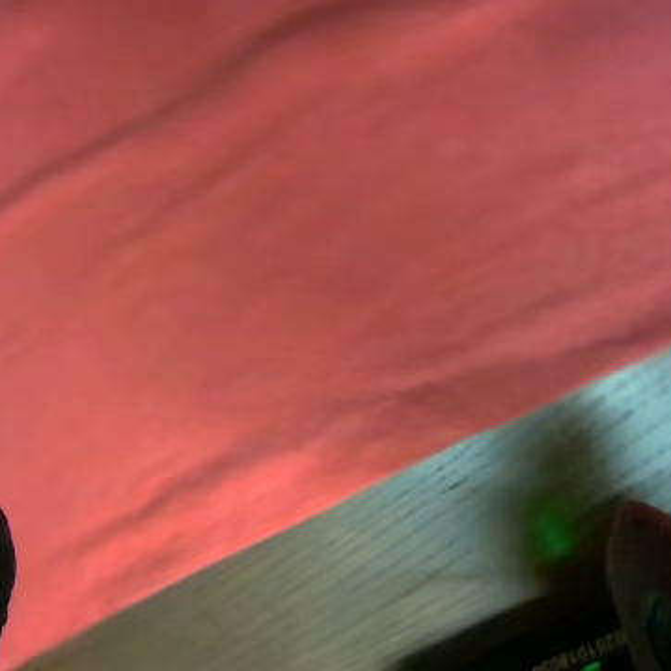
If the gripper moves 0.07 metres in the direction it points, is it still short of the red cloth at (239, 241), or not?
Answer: yes
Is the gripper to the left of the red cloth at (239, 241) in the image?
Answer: no
